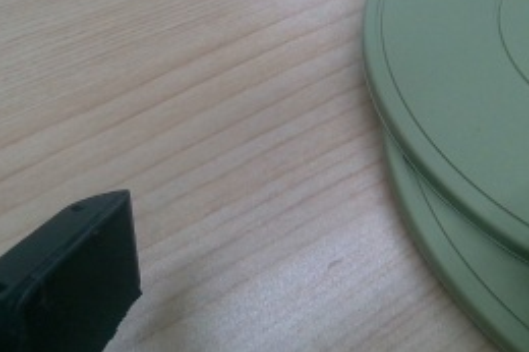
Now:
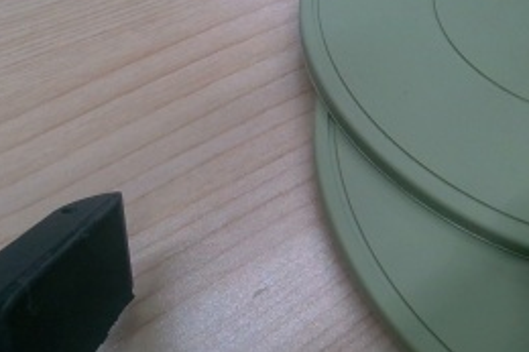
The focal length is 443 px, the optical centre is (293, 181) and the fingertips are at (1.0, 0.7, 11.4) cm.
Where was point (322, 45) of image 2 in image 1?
[381, 52]
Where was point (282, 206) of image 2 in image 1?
[352, 186]
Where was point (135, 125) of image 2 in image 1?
[212, 110]
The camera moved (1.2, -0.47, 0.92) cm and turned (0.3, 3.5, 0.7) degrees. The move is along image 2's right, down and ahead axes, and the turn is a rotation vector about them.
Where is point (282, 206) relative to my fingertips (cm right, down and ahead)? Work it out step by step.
Same point in image 1: (352, 186)
Lens distortion: small
Without the rotation = (352, 186) rotated by (-0.3, -3.5, -0.7) degrees = (325, 188)
Disparity in x = 325 - 282 = 43 px
Pixels from centre = 325 - 293 = 32 px
Depth = (focal length * move right - pixels from centre * move ahead) / disparity = (443 * 1.2 - 32 * 0.92) / 43 = (531.6 - 29.44) / 43 = 502.16 / 43 = 11.7 cm
Right of the camera = (x - centre x) * depth / focal length = (282 - 293) * 11.7 / 443 = -0.3 cm
Down from the camera = (y - centre y) * depth / focal length = (206 - 181) * 11.7 / 443 = 0.7 cm
Offset = (right, down, depth) - fingertips = (-0.3, 0.7, 11.7) - (1.0, 0.7, 11.4) = (-1.3, 0.0, 0.3) cm
Is that point where the fingertips would close? yes
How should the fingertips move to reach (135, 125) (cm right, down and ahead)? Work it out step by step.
Same point in image 1: (212, 110)
Lens distortion: small
Without the rotation = (212, 110) rotated by (-0.3, -3.5, -0.7) degrees = (183, 113)
Disparity in x = 183 - 135 = 48 px
Pixels from centre = 183 - 293 = -110 px
Depth = (focal length * move right - pixels from centre * move ahead) / disparity = (443 * 1.2 - (-110) * 0.92) / 48 = (531.6 - (-101.2)) / 48 = 632.8 / 48 = 13.2 cm
Right of the camera = (x - centre x) * depth / focal length = (135 - 293) * 13.2 / 443 = -4.7 cm
Down from the camera = (y - centre y) * depth / focal length = (125 - 181) * 13.2 / 443 = -1.7 cm
Offset = (right, down, depth) - fingertips = (-4.7, -1.7, 13.2) - (1.0, 0.7, 11.4) = (-5.7, -2.4, 1.8) cm
Is that point where the fingertips would close? no
